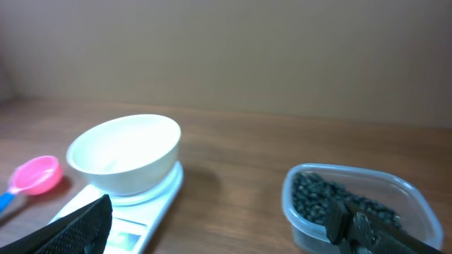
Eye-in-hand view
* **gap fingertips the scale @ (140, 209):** 28.7 centimeters
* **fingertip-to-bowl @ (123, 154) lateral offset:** 19.1 centimeters left
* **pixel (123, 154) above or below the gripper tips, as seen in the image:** above
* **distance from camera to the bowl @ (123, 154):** 43.0 centimeters
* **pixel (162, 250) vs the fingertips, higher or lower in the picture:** lower
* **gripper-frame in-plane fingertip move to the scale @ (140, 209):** 12.5 centimeters left; 18.1 centimeters down
